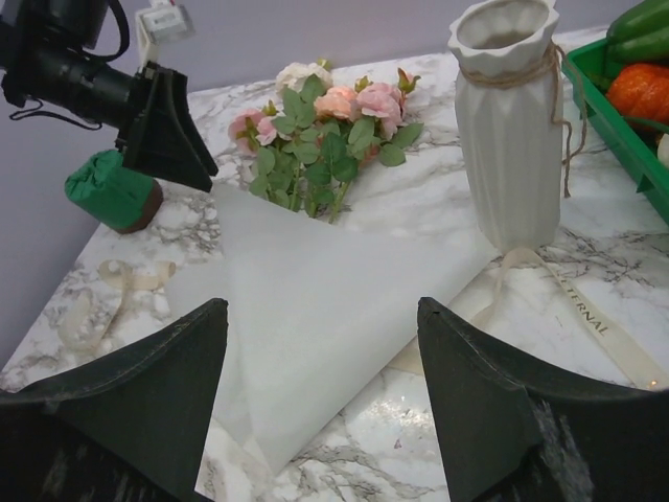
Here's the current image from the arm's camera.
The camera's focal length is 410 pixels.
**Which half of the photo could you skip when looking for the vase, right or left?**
Left

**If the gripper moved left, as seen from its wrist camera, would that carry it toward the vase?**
No

